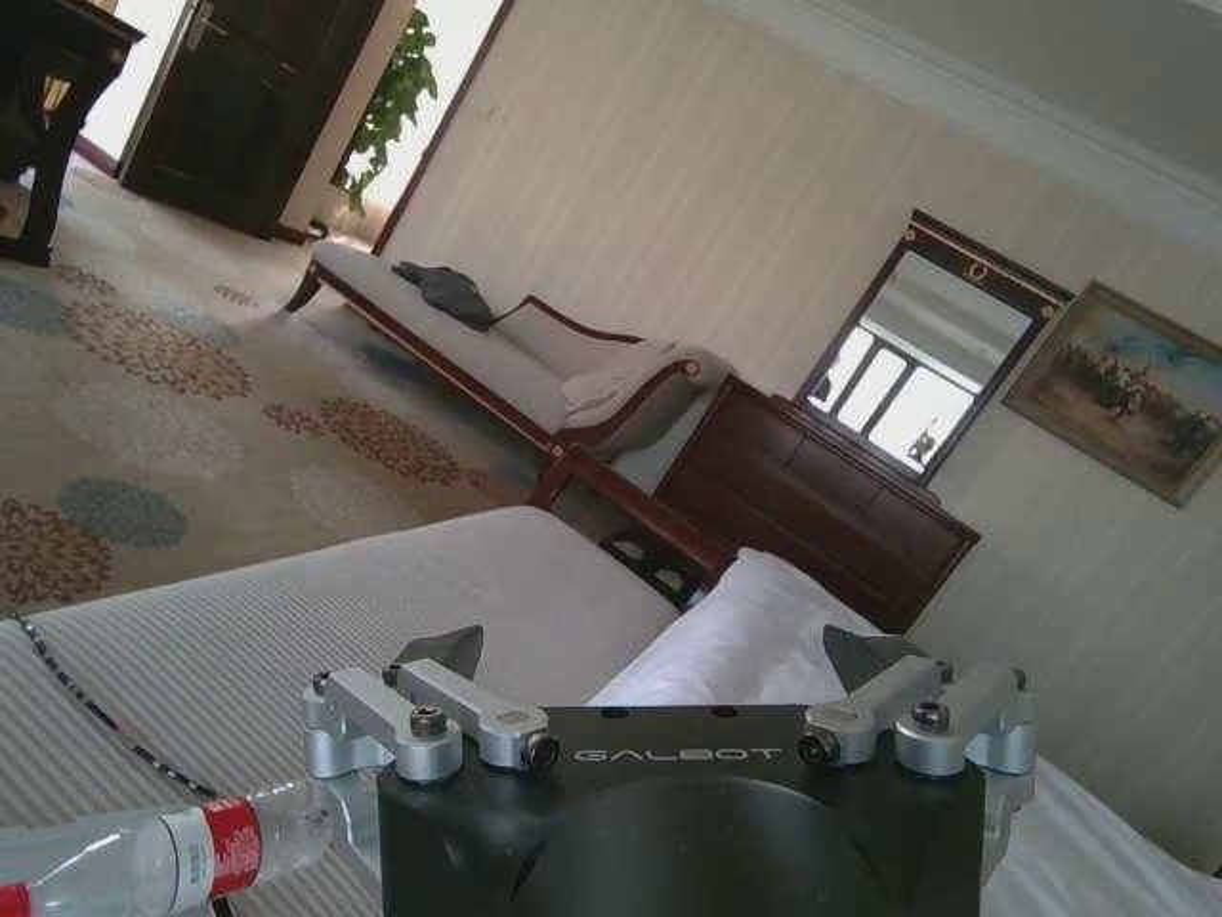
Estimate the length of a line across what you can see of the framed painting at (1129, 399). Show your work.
Actual span ≈ 60.1 cm
Opposite edges: (1096, 456), (1173, 325)
Apparent span = √((1173 − 1096)² + (456 − 325)²) = 152 px
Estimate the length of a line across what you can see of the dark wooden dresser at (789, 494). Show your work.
Actual span ≈ 113.4 cm
Opposite edges: (694, 434), (936, 588)
Apparent span = √((936 − 694)² + (588 − 434)²) = 287 px
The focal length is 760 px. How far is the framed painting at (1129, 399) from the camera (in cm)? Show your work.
Distance from the camera = focal length × actual span ÷ apparent span = 760 × 60.1 ÷ 152 = 300.5 cm
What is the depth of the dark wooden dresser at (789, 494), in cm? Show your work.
Distance from the camera = focal length × actual span ÷ apparent span = 760 × 113.4 ÷ 287 = 300.3 cm
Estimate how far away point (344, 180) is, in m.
4.772
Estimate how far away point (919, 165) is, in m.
3.313
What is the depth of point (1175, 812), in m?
3.095
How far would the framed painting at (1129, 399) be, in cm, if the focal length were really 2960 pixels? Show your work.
Distance from the camera = focal length × actual span ÷ apparent span = 2960 × 60.1 ÷ 152 = 1170.4 cm
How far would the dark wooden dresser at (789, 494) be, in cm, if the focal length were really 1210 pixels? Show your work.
Distance from the camera = focal length × actual span ÷ apparent span = 1210 × 113.4 ÷ 287 = 478.1 cm
